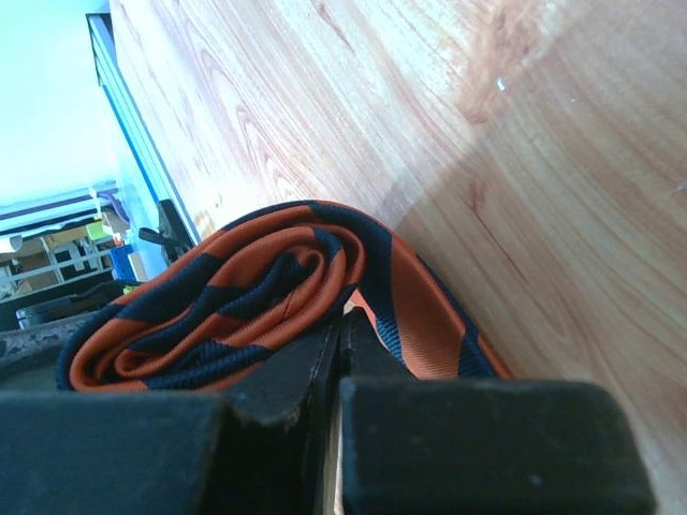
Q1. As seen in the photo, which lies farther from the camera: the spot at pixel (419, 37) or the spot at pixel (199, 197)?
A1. the spot at pixel (199, 197)

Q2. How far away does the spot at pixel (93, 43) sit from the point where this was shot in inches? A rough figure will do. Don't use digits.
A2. nineteen inches

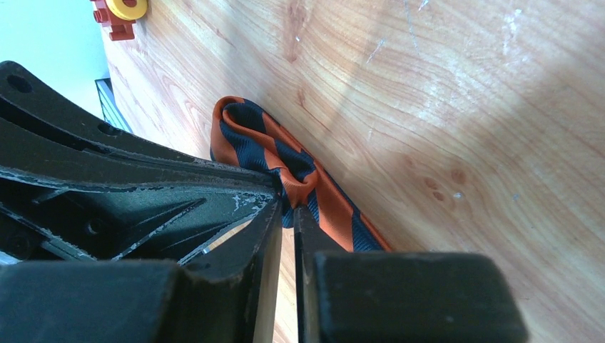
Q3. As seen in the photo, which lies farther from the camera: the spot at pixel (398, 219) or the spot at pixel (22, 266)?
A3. the spot at pixel (398, 219)

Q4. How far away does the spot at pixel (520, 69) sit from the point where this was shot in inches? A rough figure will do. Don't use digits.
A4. three inches

